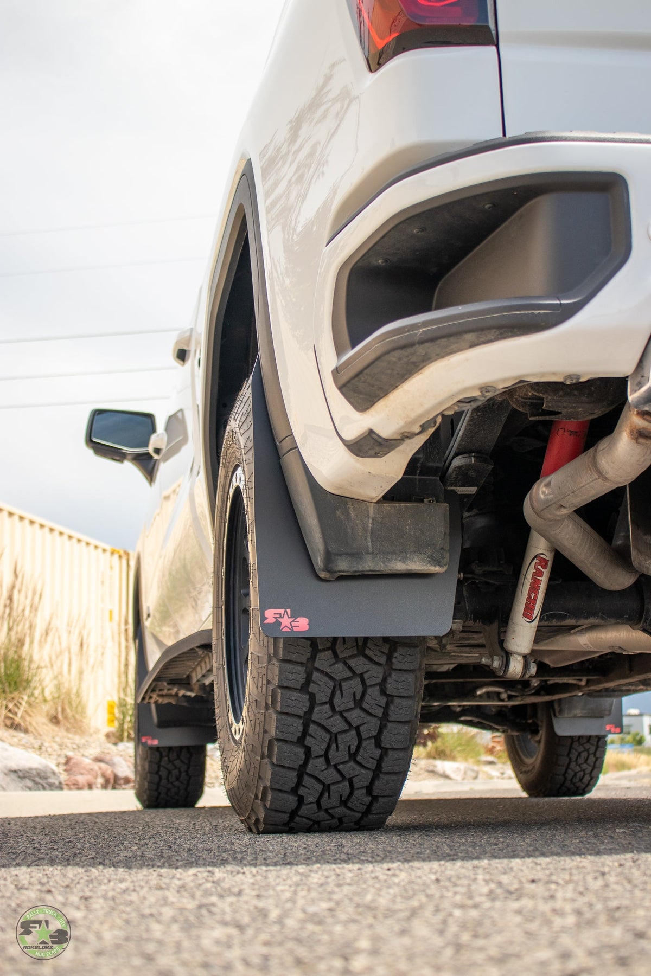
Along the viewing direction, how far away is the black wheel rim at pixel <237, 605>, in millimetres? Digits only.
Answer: 2783
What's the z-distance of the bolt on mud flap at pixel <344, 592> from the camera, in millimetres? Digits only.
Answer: 2415
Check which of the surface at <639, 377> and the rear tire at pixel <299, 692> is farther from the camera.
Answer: rear tire at pixel <299, 692>
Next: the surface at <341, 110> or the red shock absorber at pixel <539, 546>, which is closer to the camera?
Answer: surface at <341, 110>
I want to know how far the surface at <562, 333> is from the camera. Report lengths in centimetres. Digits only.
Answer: 196.2
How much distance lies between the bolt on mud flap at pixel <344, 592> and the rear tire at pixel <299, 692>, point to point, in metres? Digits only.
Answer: 0.188
